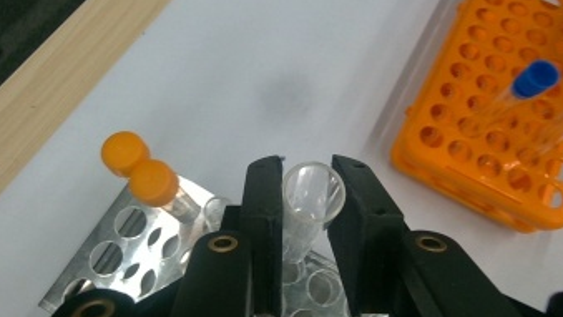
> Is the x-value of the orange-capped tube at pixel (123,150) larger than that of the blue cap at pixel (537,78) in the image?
No
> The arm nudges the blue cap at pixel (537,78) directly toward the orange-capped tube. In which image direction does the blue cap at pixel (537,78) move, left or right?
Left
